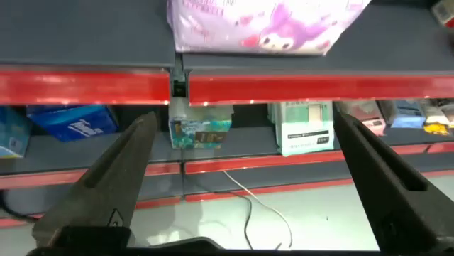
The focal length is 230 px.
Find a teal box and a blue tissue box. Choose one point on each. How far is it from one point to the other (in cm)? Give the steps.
Teal box: pixel (201, 124), depth ≈ 51.0 cm
Blue tissue box: pixel (73, 123), depth ≈ 55.1 cm
Difference across the image ≈ 31.0 cm
Depth difference = 55.1 − 51.0 = 4.1 cm
Distance = √(difference across the image² + depth difference²) = √(31.0² + 4.1²) = 31.3 cm
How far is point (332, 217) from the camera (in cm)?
114.4
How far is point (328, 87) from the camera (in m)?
0.326
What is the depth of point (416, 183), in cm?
7.8
